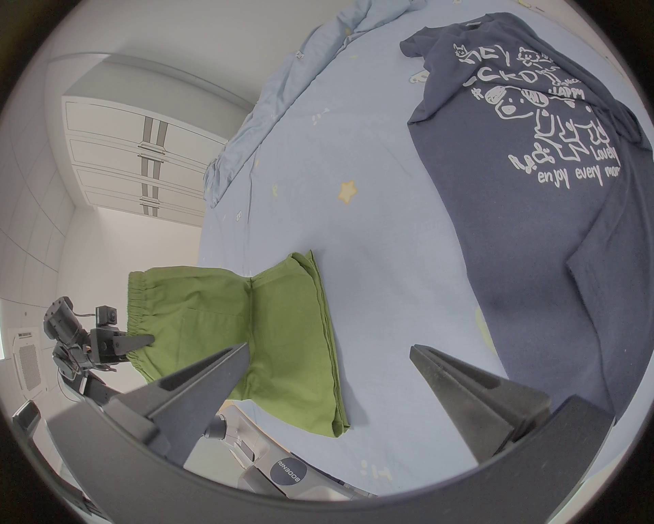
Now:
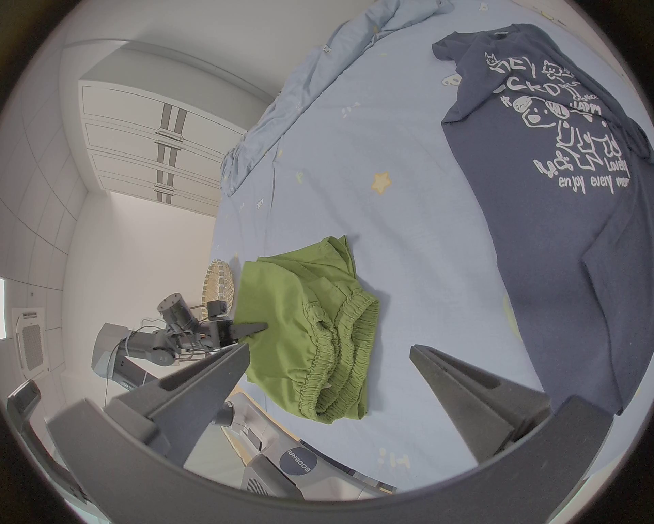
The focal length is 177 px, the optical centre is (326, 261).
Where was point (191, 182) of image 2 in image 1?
[176, 194]
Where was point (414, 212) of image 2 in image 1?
[379, 222]
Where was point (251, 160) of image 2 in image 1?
[231, 171]
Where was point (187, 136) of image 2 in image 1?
[169, 149]
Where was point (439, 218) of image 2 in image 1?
[405, 227]
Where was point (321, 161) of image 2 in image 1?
[292, 171]
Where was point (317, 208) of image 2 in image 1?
[289, 220]
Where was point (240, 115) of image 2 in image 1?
[221, 125]
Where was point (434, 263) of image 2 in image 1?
[400, 275]
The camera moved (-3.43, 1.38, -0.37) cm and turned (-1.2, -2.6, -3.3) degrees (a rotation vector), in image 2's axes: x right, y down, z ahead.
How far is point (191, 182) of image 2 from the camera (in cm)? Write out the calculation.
Same point in image 1: (176, 194)
Lens distortion: too large to triangulate
Depth by eye ≈ 146.0 cm
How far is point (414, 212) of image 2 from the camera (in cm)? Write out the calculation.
Same point in image 1: (379, 222)
Lens distortion: too large to triangulate
Depth by eye ≈ 20.2 cm
